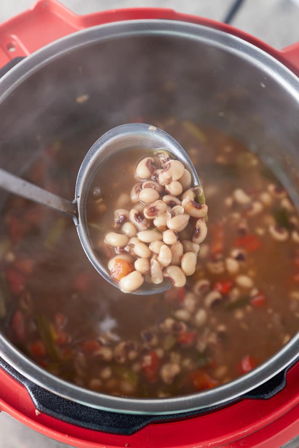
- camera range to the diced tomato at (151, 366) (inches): 15.9
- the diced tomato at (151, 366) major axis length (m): 0.021
